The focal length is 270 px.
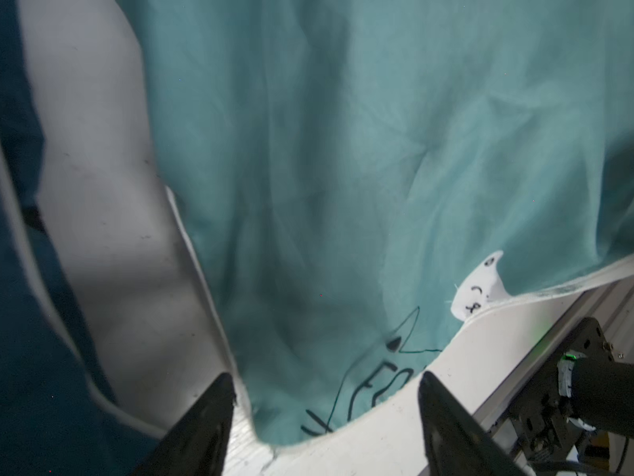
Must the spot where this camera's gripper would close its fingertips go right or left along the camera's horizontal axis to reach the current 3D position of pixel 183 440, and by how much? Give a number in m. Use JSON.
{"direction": "left", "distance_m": 0.035}

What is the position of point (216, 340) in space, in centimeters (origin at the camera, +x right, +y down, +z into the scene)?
(-6.2, 5.9, 16.7)

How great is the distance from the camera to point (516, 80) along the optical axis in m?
0.106

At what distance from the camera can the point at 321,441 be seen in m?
0.181

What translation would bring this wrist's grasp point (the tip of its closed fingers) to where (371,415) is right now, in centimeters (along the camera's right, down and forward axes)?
(3.8, 7.3, 10.1)

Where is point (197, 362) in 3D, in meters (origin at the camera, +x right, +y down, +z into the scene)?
(-0.072, 0.070, 0.162)

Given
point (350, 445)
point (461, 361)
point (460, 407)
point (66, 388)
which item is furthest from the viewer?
point (461, 361)

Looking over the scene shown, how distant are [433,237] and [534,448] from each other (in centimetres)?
26.0

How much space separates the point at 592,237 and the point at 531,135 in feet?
0.209

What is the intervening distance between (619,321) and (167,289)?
565 millimetres

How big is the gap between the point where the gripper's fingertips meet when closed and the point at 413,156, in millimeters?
88

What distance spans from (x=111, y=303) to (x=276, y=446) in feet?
0.414

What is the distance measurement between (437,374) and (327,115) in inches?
8.86

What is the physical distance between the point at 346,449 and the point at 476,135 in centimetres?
19.9

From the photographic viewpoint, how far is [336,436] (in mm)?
185

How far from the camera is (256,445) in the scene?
6.51 inches

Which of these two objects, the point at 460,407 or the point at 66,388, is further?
the point at 66,388

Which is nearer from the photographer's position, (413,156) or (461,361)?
(413,156)

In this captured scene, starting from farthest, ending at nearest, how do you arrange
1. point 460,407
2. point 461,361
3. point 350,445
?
point 461,361 > point 350,445 > point 460,407

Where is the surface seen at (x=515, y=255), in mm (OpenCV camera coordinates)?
(119, 10, 157)

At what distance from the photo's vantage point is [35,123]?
0.148 metres

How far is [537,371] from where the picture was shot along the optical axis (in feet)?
0.917

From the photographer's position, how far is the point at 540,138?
120 mm

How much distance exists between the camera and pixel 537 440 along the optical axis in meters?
0.248

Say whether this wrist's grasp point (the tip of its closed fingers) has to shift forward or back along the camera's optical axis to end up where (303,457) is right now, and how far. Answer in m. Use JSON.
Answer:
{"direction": "forward", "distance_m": 0.079}

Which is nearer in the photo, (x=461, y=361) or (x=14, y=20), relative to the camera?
(x=14, y=20)

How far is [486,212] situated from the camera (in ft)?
0.449
